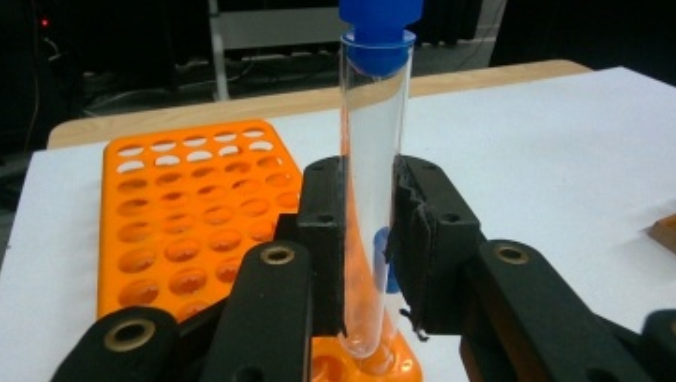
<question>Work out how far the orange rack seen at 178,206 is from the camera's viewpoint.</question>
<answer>245 millimetres</answer>
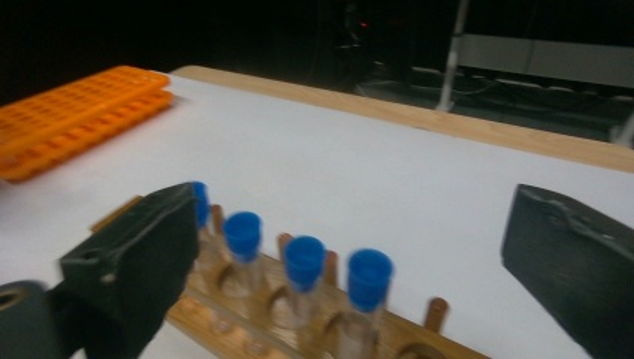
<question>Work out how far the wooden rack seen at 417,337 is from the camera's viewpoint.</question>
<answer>132 millimetres</answer>
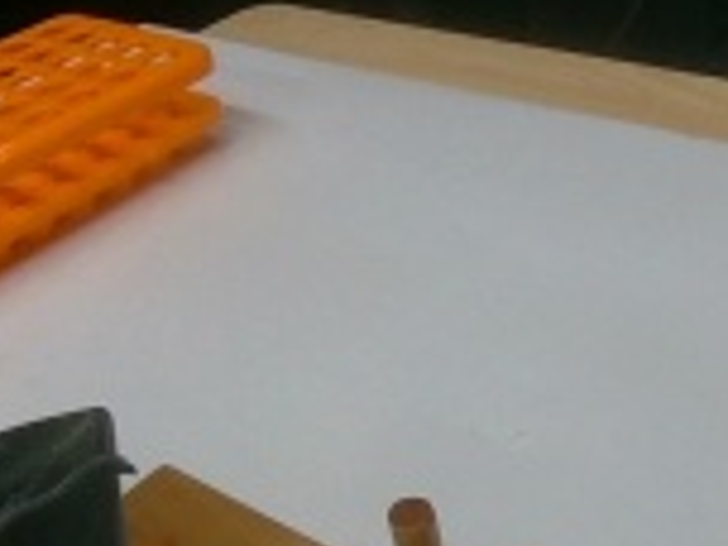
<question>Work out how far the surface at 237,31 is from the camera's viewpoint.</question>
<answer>735 millimetres</answer>
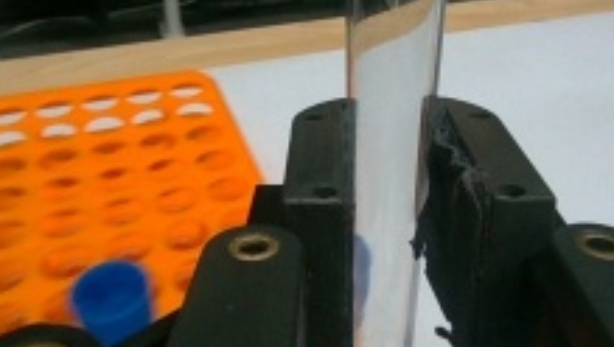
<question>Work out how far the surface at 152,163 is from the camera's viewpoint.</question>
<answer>284 millimetres</answer>
